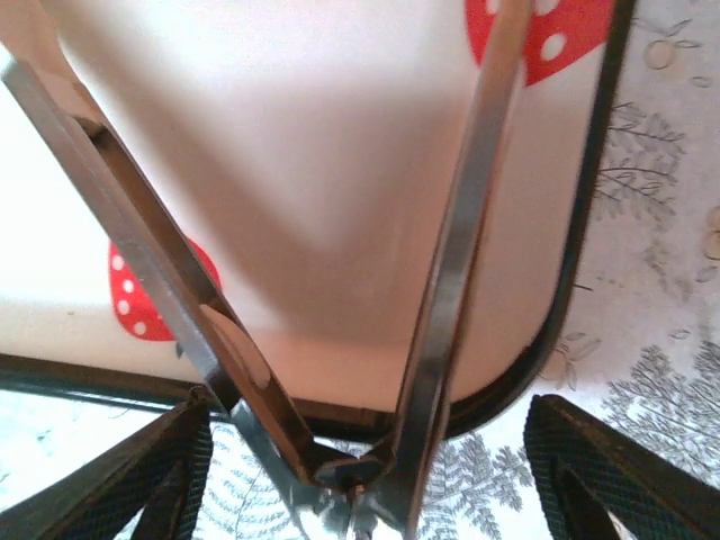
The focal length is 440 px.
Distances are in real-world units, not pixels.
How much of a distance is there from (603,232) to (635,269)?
0.015 metres

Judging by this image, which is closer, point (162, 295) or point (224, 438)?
point (162, 295)

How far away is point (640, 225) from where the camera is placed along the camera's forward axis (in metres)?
0.128

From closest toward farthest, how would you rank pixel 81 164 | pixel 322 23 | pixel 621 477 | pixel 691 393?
1. pixel 621 477
2. pixel 81 164
3. pixel 322 23
4. pixel 691 393

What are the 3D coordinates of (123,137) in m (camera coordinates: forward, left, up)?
(0.116, 0.064, 0.036)

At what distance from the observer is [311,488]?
0.305 ft

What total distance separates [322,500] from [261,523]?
2.12 inches

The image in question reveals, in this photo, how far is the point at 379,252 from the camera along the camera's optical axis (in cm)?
12.1

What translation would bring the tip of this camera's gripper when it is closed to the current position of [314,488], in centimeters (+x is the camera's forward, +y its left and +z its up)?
(-0.3, 1.2, -1.4)

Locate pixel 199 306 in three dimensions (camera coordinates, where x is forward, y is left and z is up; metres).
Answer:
(0.097, 0.036, -0.007)

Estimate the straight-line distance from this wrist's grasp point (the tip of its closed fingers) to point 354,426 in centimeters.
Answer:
2.3

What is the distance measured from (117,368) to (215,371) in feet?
0.154

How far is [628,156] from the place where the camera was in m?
0.126

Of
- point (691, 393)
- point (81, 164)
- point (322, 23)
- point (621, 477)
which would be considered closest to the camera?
point (621, 477)

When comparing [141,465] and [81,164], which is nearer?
[141,465]

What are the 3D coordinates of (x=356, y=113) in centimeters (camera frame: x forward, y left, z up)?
(11.8, 0.2, 4.3)

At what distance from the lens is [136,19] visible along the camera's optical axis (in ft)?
0.369

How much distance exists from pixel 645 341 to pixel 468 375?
0.194 ft

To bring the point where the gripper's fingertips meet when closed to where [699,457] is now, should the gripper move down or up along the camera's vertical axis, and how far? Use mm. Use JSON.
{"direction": "down", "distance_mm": 26}

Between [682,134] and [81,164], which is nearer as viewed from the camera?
[81,164]

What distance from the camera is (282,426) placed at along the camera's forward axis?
98 millimetres

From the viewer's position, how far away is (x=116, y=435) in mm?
128

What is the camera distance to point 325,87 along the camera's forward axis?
0.116 m

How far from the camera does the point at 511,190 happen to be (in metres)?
0.120

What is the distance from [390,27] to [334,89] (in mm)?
22

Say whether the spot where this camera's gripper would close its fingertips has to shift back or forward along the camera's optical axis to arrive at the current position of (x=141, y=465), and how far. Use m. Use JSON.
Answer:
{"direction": "back", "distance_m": 0.027}

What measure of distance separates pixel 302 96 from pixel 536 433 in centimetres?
10.0
